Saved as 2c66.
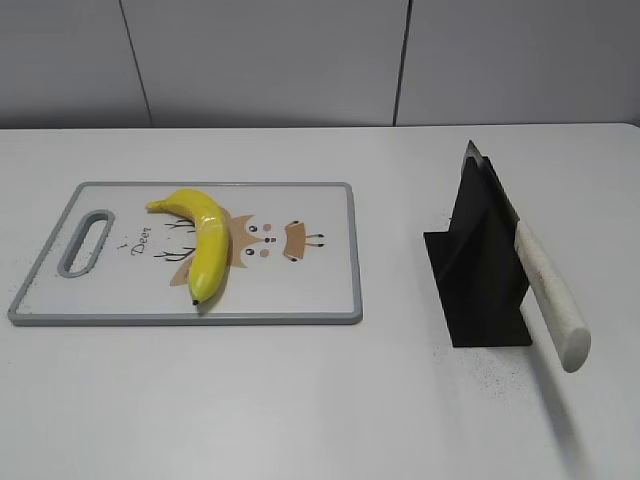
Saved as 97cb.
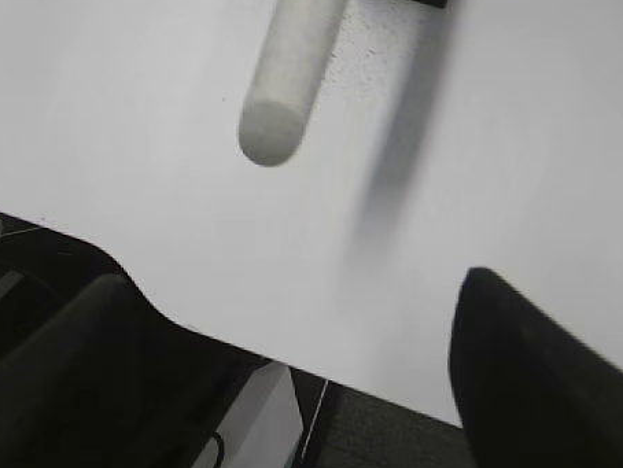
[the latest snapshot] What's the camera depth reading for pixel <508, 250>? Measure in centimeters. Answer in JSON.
{"result_cm": 32.0}

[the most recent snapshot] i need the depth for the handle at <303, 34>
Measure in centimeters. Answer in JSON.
{"result_cm": 17.7}

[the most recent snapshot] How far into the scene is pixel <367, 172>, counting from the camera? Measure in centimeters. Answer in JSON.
{"result_cm": 32.3}

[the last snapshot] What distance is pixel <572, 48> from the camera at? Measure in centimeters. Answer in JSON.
{"result_cm": 31.3}

